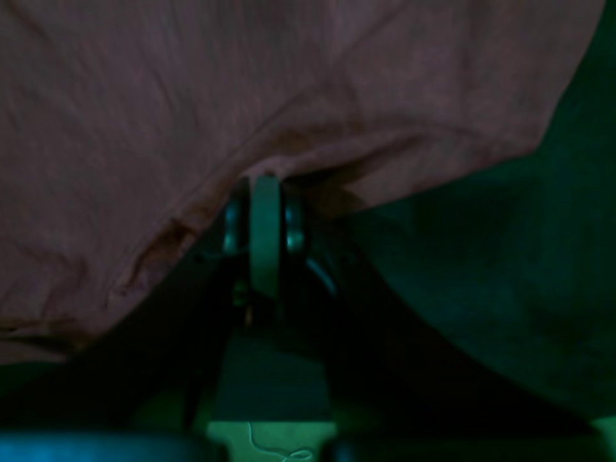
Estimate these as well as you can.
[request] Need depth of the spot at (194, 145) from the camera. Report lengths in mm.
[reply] 164 mm
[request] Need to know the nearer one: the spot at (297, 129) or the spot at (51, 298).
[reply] the spot at (297, 129)
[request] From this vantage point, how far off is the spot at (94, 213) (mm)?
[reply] 186 mm
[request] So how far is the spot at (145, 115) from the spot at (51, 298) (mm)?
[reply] 136 mm
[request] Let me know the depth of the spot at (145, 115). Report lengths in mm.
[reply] 164 mm
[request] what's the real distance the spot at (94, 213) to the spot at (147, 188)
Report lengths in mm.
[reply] 40 mm
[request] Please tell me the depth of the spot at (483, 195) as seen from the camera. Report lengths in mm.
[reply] 149 mm
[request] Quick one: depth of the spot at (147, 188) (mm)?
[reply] 175 mm
